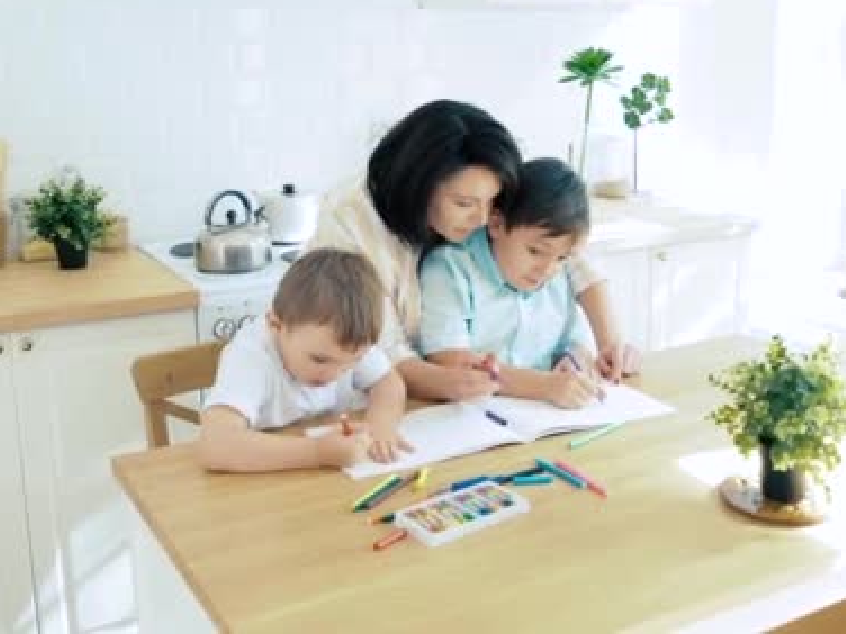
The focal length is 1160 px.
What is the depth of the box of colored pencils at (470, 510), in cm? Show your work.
Edge pixels: (408, 534), (520, 493)
Real size across the line of sight ≈ 16.1 cm
Size in pixels = √((520 - 408)² + (534 - 493)²) = 119 px
Distance = focal length · real size / size in pixels = 1160 · 16.1 / 119 = 156.9 cm
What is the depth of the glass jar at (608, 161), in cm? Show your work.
Edge pixels: (608, 133), (608, 198)
Real size across the line of sight ≈ 23.2 cm
Size in pixels = 198 - 133 = 65 px
Distance = focal length · real size / size in pixels = 1160 · 23.2 / 65 = 414.0 cm
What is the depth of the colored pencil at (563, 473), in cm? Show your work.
Edge pixels: (536, 458), (585, 486)
Real size across the line of sight ≈ 8.3 cm
Size in pixels = √((585 - 536)² + (486 - 458)²) = 56 px
Distance = focal length · real size / size in pixels = 1160 · 8.3 / 56 = 171.9 cm
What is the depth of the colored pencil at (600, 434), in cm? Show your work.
Edge pixels: (570, 449), (624, 422)
Real size across the line of sight ≈ 9.8 cm
Size in pixels = √((624 - 570)² + (449 - 422)²) = 60 px
Distance = focal length · real size / size in pixels = 1160 · 9.8 / 60 = 189.5 cm
